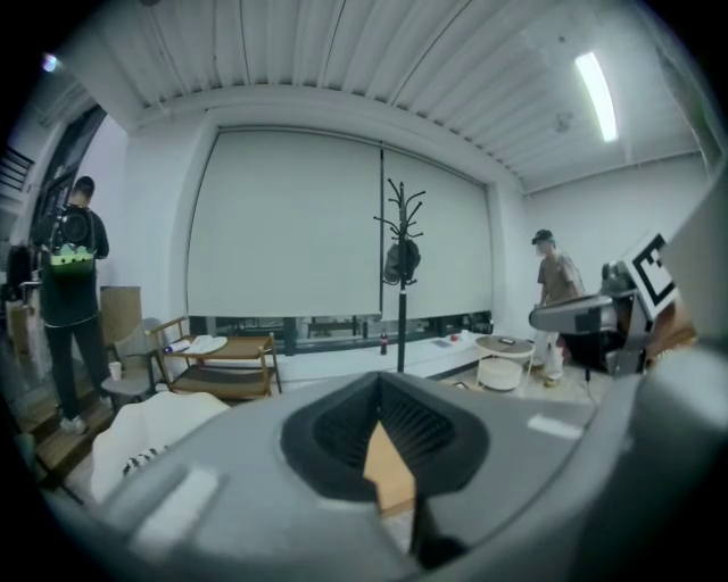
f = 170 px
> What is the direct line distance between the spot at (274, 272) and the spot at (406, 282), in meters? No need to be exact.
Roughly 1.01 meters
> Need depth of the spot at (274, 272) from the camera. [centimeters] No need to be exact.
Roughly 126 centimeters
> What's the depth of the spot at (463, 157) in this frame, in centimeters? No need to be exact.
Roughly 162 centimeters
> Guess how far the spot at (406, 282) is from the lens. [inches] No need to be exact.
Roughly 42 inches
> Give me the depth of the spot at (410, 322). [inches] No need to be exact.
Roughly 75 inches
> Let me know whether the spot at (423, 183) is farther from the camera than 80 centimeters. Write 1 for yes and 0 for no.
1
